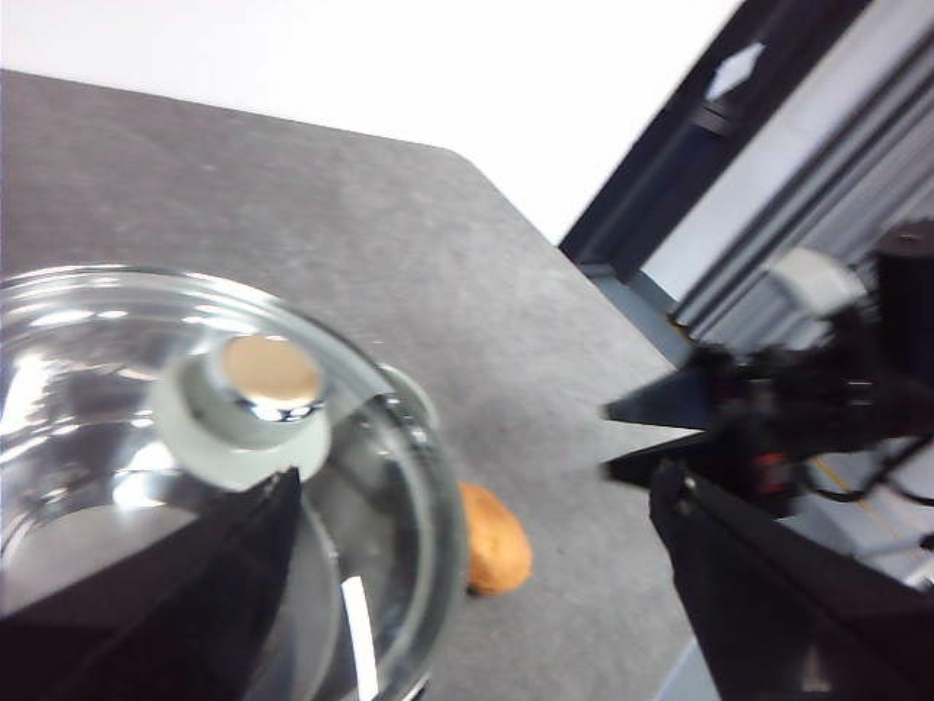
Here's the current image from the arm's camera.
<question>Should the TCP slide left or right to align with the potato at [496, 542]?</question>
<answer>right</answer>
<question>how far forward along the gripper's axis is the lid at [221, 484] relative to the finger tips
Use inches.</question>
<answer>3.7 in</answer>
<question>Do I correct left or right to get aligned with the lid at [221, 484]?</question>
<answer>left</answer>
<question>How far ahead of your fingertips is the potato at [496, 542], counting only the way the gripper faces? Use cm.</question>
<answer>28.8 cm</answer>
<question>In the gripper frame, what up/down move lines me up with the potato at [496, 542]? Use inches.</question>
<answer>down: 8.9 in</answer>
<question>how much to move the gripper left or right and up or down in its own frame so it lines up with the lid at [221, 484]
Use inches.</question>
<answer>left: 3.7 in, down: 2.3 in</answer>
